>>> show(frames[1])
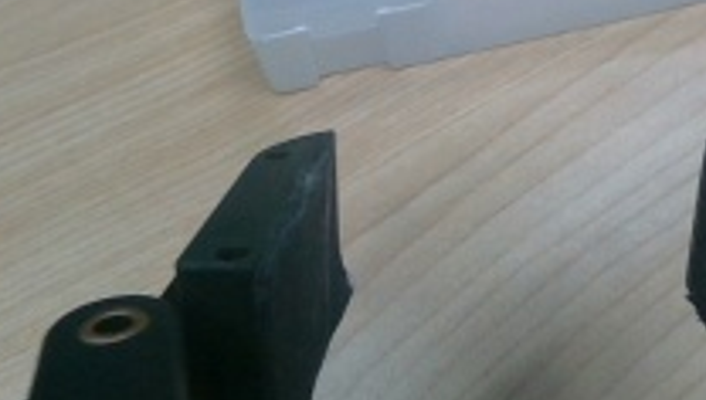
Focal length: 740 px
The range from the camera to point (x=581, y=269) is fourteen centimetres.
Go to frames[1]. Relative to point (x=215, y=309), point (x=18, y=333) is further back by nine centimetres.
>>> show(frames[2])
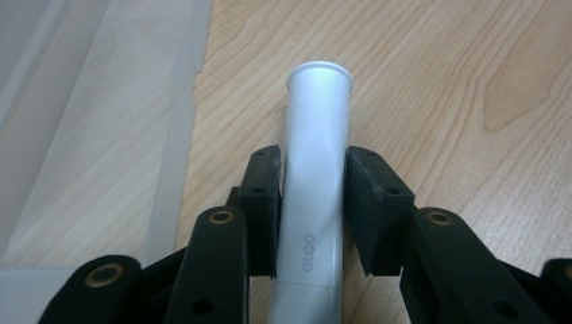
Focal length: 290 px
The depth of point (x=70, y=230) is twelve centimetres.
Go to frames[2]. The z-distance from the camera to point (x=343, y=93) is ten centimetres.
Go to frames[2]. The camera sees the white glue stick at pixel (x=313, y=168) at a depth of nine centimetres.
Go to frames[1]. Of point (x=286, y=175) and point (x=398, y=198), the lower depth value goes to point (x=286, y=175).
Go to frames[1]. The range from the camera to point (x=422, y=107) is seventeen centimetres.
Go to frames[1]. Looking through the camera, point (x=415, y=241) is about sixteen centimetres away.
